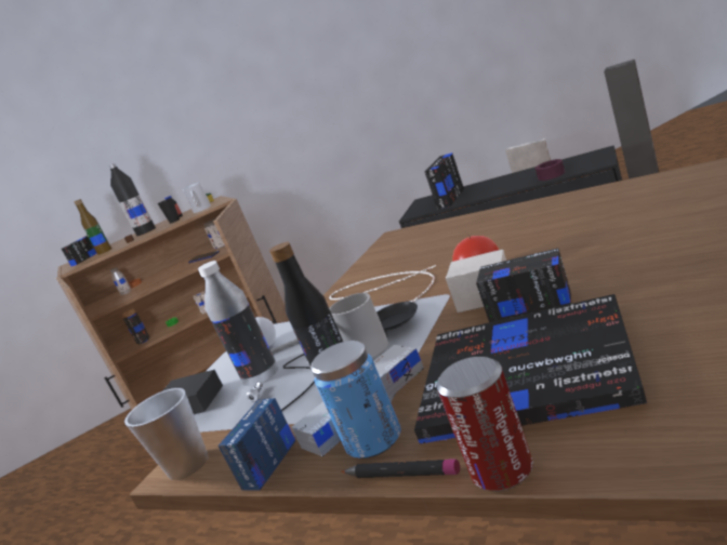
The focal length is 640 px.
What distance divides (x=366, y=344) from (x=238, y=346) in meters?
0.214

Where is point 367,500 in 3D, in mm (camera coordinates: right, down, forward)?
(5, 251, 708)

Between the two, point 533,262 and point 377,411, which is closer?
point 377,411

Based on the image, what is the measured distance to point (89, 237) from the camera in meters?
2.662

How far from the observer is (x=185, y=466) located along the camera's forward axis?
0.881 meters

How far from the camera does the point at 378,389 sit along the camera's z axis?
0.752 metres

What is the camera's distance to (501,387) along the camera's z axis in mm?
602

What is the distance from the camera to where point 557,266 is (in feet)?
2.931

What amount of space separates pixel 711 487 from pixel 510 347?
0.329m

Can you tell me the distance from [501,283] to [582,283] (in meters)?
0.146

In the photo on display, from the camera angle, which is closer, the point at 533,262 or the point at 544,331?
the point at 544,331

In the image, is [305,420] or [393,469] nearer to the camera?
[393,469]

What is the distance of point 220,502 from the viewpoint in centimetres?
82.4

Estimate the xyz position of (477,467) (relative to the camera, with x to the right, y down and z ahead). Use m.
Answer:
(0.113, 0.192, 0.626)

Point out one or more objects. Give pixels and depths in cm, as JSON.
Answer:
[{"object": "marker", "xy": [405, 468], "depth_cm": 70.1}, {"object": "box", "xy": [524, 286], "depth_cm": 91.9}, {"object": "bowl", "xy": [396, 315], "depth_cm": 111.9}]

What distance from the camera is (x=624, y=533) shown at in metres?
1.467

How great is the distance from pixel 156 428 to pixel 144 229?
6.756 ft

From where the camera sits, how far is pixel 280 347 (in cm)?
116.8
